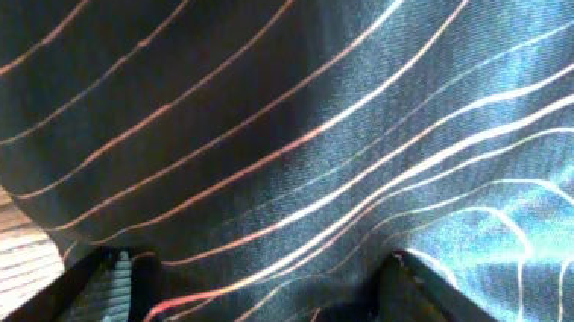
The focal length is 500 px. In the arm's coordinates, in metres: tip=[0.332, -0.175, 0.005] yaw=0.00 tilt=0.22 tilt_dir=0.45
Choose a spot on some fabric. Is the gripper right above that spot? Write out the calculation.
Fabric: at (313, 43)
Where the gripper would land: (255, 270)
Gap right in the image ≈ 0.009 m
Gap up in the image ≈ 0.045 m
Image right, in the arm's axes = (cos(yaw), sin(yaw)) = (cos(0.00), sin(0.00)) = (1.000, 0.000)
Image up, in the arm's axes = (-sin(yaw), cos(yaw)) = (0.000, 1.000)
Move = gap right · image right + gap up · image up = 0.009 · (1.000, 0.000) + 0.045 · (0.000, 1.000) = (0.009, 0.045) m
New position = tip + move = (0.332, -0.175) + (0.009, 0.045) = (0.341, -0.130) m
Distance to move = √(0.009² + 0.045²) = 0.046 m
Lined up (within 0.02 m)? 0.046 ≥ 0.02, so no
